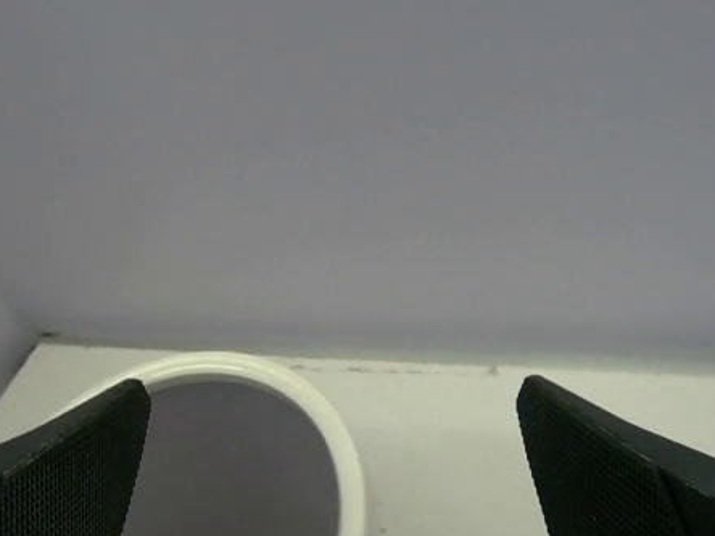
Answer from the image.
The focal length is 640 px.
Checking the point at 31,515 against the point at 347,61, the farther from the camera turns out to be the point at 347,61.
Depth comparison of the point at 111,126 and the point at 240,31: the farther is the point at 111,126.
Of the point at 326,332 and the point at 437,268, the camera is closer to the point at 437,268.
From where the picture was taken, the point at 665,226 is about 587mm away.
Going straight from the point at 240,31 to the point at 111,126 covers 190mm.
